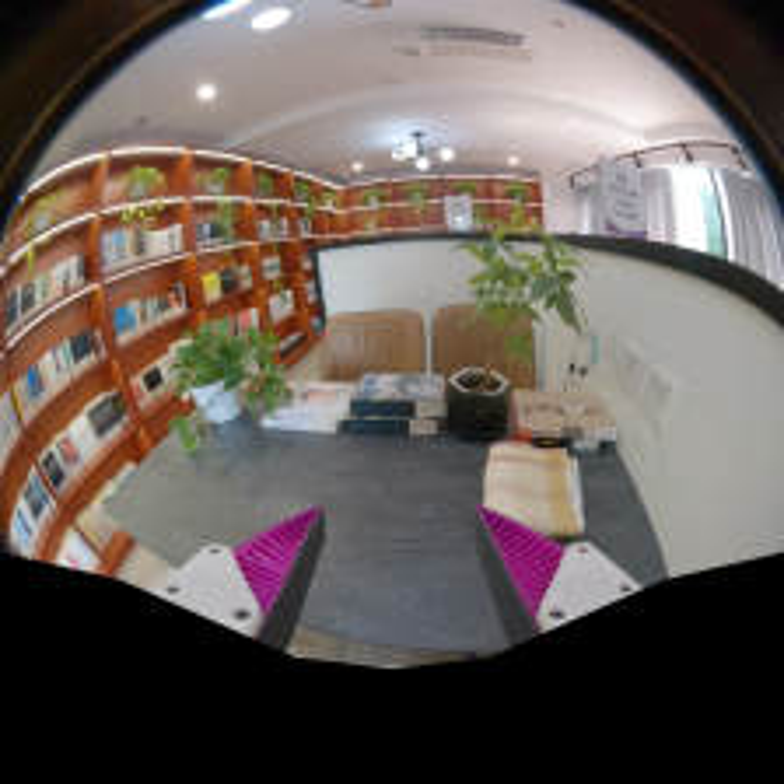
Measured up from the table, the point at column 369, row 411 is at 5.2 cm.
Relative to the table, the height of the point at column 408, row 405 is 6.7 cm.
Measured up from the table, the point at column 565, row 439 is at 2.2 cm.
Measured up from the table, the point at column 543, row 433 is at 3.8 cm.
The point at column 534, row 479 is 3.7 cm above the table.
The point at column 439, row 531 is 0.0 cm above the table.
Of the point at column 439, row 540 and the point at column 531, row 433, the point at column 531, row 433 is higher.
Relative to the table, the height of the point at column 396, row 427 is 1.5 cm.
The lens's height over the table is 41.5 cm.
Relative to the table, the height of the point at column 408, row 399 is 8.0 cm.
